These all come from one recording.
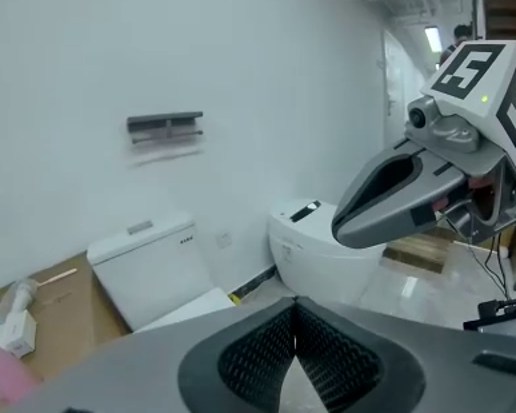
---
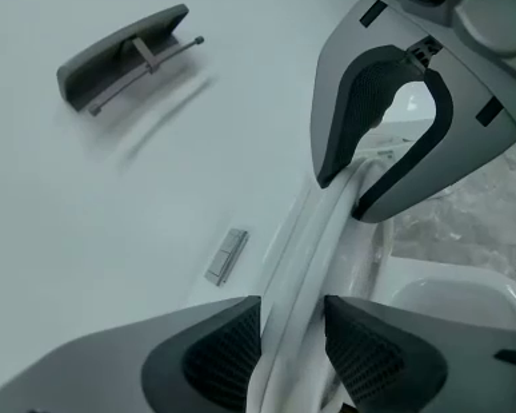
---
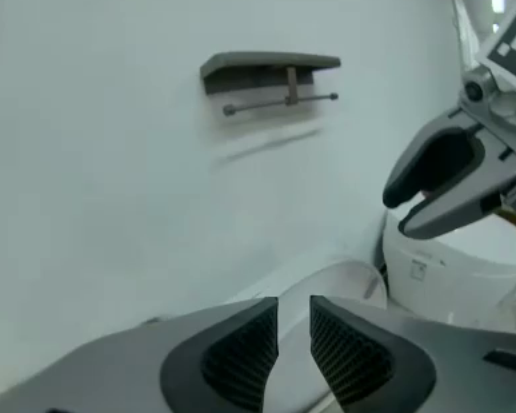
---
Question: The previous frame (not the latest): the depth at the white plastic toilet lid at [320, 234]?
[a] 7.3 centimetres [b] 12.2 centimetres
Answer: [b] 12.2 centimetres

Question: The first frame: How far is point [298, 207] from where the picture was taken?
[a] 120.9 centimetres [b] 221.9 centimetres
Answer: [a] 120.9 centimetres

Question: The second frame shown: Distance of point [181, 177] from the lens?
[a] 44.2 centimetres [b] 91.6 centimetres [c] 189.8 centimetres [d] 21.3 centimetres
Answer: [a] 44.2 centimetres

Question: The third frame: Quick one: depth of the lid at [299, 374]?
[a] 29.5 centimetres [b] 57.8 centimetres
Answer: [a] 29.5 centimetres

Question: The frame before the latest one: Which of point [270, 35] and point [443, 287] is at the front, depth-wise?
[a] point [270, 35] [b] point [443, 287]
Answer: [b] point [443, 287]

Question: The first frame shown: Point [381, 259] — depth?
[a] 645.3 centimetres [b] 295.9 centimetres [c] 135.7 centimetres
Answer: [c] 135.7 centimetres

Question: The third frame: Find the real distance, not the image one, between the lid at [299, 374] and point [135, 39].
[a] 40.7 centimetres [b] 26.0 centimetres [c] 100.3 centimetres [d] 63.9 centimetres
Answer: [d] 63.9 centimetres

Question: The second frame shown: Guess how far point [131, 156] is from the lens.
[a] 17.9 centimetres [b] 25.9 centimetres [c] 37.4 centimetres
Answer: [c] 37.4 centimetres

